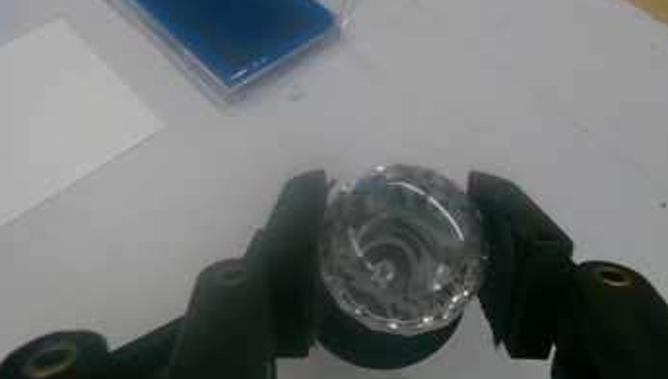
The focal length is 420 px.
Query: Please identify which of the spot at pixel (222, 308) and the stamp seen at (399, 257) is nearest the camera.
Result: The spot at pixel (222, 308).
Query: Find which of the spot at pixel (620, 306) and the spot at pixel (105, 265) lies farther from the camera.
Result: The spot at pixel (105, 265).
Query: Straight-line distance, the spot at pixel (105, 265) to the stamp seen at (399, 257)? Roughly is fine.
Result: 16 cm.
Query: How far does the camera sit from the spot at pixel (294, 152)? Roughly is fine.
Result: 23 cm.
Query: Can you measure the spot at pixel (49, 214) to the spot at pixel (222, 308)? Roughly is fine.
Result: 18 cm.
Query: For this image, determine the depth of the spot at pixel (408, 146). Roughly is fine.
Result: 24 cm.
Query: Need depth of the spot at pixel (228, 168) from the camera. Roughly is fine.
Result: 23 cm.
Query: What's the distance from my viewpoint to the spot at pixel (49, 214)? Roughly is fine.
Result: 21 cm.
